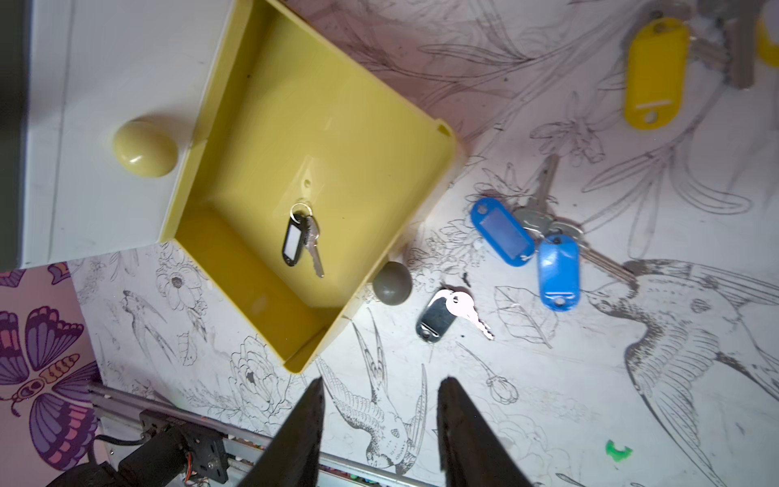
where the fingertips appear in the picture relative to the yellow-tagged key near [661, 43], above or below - Below
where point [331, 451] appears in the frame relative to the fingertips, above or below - Below
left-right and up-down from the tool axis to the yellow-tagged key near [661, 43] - Right by 137 mm; up by 108 mm
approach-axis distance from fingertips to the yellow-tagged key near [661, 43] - 101 mm
